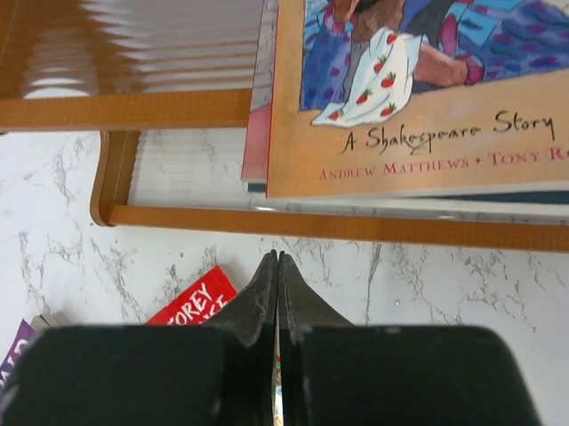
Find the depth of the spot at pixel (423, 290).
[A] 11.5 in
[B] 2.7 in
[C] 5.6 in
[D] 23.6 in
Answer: [A] 11.5 in
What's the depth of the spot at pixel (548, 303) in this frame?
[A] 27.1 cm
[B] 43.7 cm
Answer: [A] 27.1 cm
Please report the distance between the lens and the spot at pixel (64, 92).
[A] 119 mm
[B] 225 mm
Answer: [B] 225 mm
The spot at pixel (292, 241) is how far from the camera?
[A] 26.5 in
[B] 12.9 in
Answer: [B] 12.9 in
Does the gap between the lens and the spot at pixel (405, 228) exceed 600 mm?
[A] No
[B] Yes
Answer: [A] No
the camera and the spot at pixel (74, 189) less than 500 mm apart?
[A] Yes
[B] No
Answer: [A] Yes
